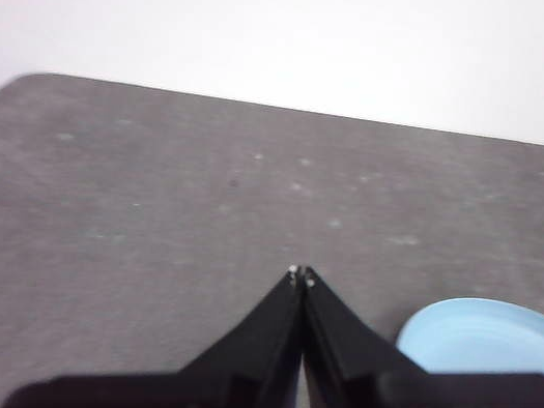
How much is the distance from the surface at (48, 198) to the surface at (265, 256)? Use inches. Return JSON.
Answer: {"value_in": 8.8}
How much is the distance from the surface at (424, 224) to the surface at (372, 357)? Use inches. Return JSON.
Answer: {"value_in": 19.7}
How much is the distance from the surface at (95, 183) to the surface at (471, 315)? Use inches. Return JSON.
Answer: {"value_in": 15.7}
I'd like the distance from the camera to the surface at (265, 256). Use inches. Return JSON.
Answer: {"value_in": 18.0}
